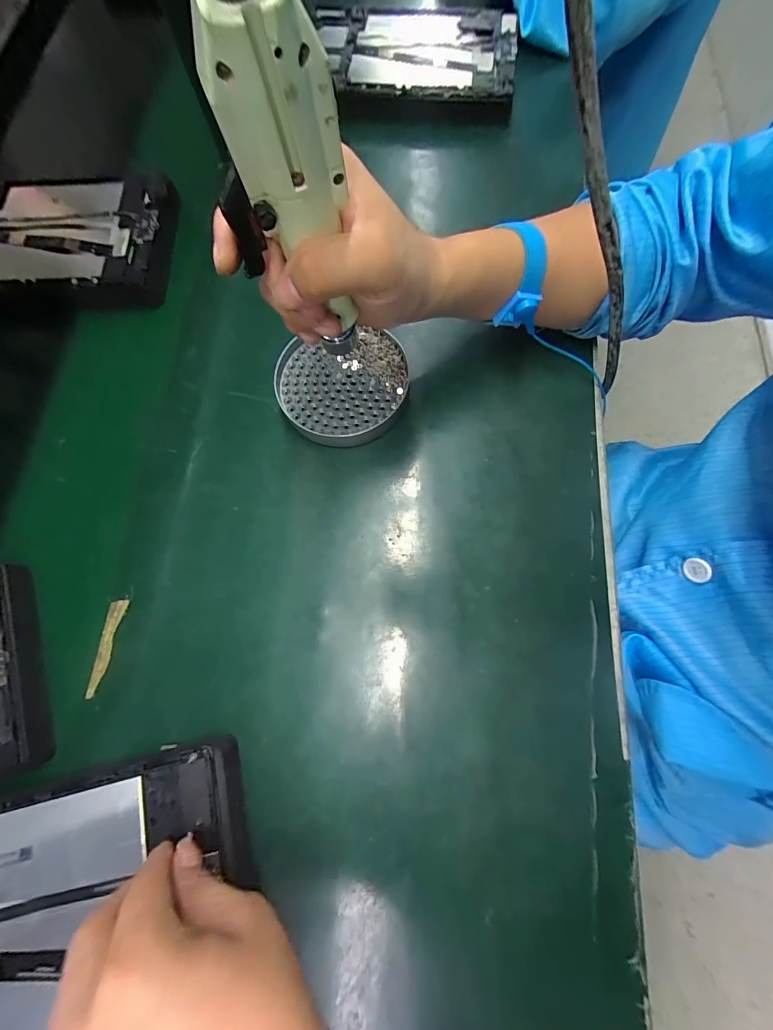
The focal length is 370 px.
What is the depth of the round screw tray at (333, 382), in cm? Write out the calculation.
Opposite edges: (273, 386), (409, 386)
Real size ≈ 11.8 cm
Apparent size = 409 - 273 = 136 px
Depth = focal length × real size / apparent size = 370 × 11.8 / 136 = 32.1 cm
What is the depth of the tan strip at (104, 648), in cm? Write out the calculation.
Opposite edges: (121, 598), (87, 700)
Real size ≈ 8.2 cm
Apparent size = √((121 - 87)² + (700 - 598)²) = 108 px
Depth = focal length × real size / apparent size = 370 × 8.2 / 108 = 28.1 cm
